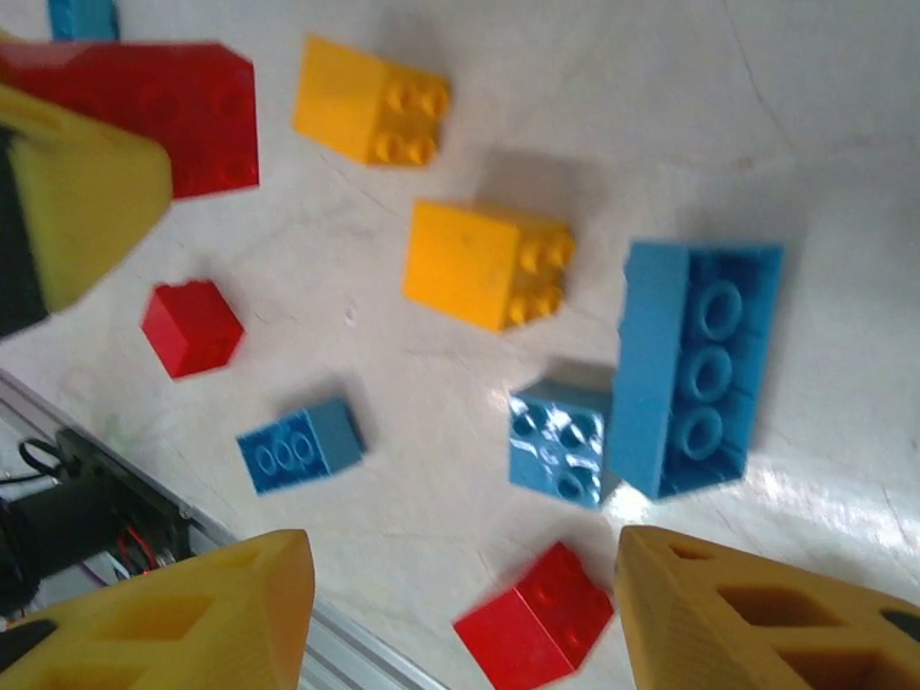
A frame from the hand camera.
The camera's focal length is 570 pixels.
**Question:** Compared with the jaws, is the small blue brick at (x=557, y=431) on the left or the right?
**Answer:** Right, that's it.

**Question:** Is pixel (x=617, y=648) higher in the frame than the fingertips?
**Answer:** No.

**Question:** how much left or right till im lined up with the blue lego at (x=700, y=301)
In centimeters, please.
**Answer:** That's 5.6cm right.

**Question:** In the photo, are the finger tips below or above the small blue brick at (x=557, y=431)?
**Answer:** The finger tips appear below the small blue brick at (x=557, y=431) in the photo.

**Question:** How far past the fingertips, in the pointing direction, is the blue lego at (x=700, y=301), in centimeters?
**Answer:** Looks like 5.5cm.

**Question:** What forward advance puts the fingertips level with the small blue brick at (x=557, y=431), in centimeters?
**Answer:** Still 7.4cm.

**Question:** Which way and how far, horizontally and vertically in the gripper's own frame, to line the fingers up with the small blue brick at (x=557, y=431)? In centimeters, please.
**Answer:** Shift 2.9cm right and 2.6cm down.

